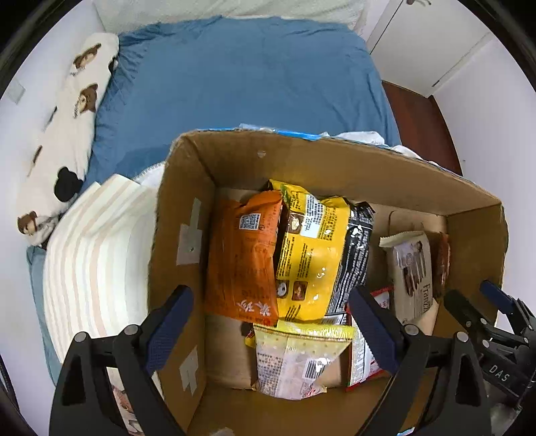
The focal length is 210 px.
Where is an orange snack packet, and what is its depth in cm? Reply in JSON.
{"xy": [241, 277], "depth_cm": 16.4}
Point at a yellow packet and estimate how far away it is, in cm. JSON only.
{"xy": [315, 230], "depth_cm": 16.5}
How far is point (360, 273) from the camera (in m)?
0.179
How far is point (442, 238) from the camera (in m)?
0.188
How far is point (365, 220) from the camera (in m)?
0.176
